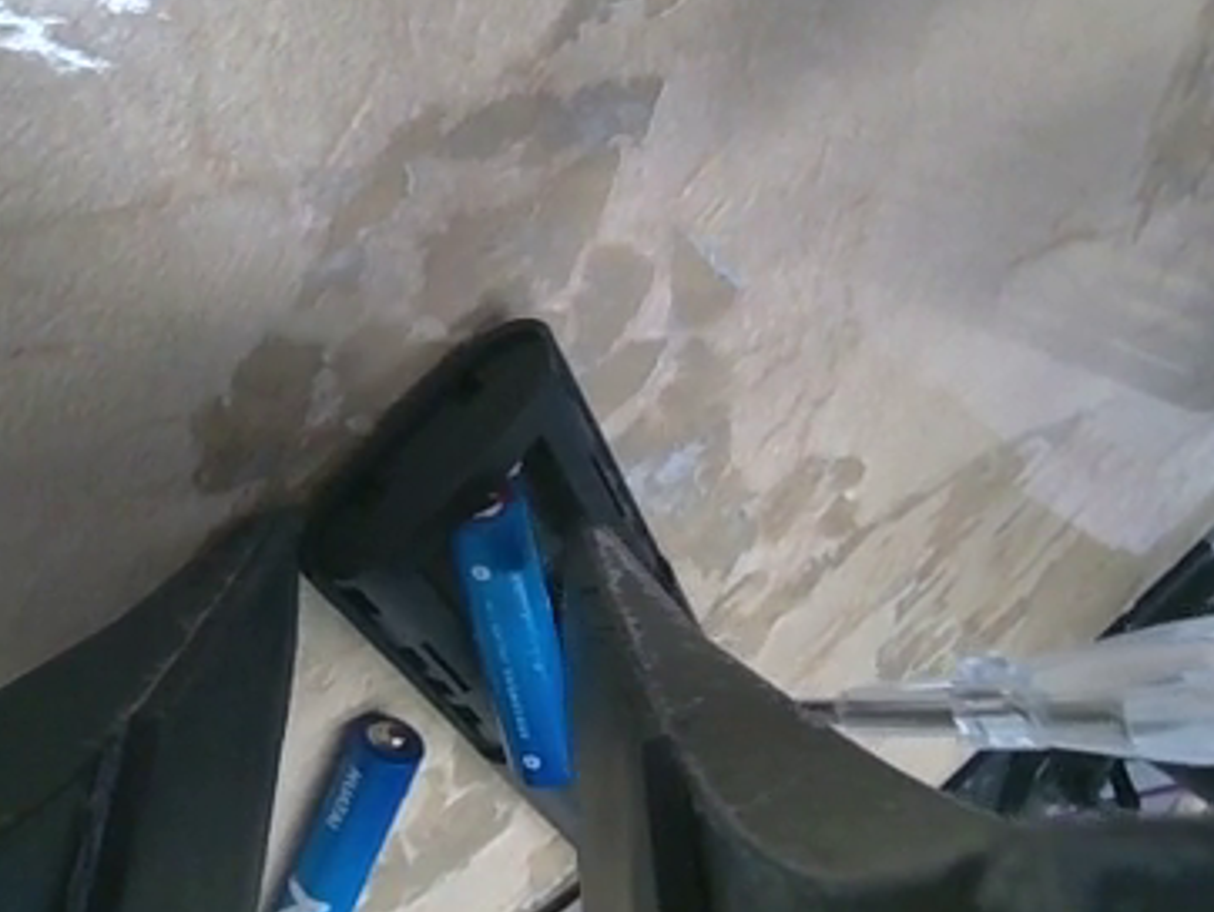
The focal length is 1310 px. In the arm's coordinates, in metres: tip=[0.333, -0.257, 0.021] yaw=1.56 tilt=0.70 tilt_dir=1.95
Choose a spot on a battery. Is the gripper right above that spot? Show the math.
Battery: pixel (380, 752)
Going straight down, the gripper lands at: (415, 535)
Error right in the image ≈ -0.002 m
Error up in the image ≈ -0.045 m
Image right, in the arm's axes = (cos(yaw), sin(yaw)) = (cos(1.56), sin(1.56)) = (0.011, 1.000)
Image up, in the arm's axes = (-sin(yaw), cos(yaw)) = (-1.000, 0.011)
Move = error right · image right + error up · image up = -0.002 · (0.011, 1.000) + (-0.045) · (-1.000, 0.011) = (0.045, -0.002) m
Goal = tip + move = (0.333, -0.257) + (0.045, -0.002) = (0.378, -0.259) m
Distance to move = √(0.045² + (-0.002)²) = 0.045 m
Lined up (within 0.02 m)? 0.045 ≥ 0.02, so no
